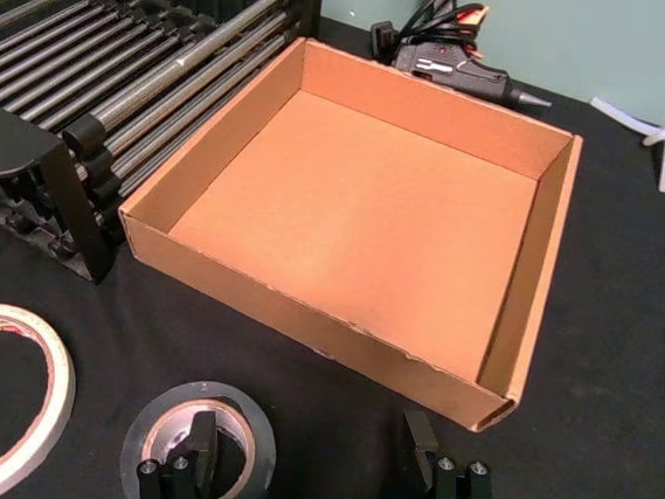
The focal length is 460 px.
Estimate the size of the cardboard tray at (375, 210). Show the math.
Physical span ~ 20.1 cm
Opposite edges: (208, 122), (546, 294)
Apparent span = sqrt((546 - 208)**2 + (294 - 122)**2) = 379 px
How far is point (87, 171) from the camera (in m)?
0.210
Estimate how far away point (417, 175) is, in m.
0.311
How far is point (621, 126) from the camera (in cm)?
36.1
